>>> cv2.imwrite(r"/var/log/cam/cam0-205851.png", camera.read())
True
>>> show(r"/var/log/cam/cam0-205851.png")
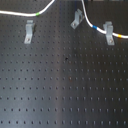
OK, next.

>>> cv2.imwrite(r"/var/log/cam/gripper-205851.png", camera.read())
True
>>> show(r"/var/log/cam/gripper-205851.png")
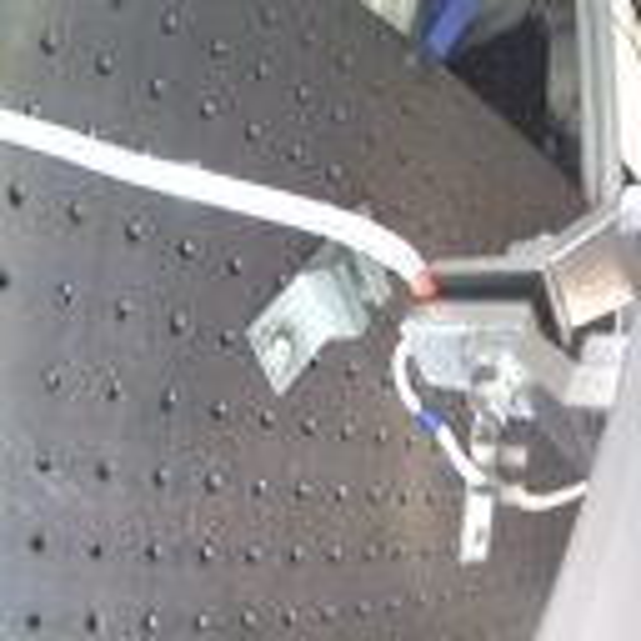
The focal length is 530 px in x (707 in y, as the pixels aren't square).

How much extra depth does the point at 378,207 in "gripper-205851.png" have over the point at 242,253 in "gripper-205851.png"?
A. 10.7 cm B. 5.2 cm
B
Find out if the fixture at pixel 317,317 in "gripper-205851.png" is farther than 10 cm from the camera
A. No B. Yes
B
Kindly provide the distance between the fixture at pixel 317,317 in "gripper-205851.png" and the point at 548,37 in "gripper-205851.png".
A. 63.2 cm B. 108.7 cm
B
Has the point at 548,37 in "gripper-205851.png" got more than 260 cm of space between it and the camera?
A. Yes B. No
B
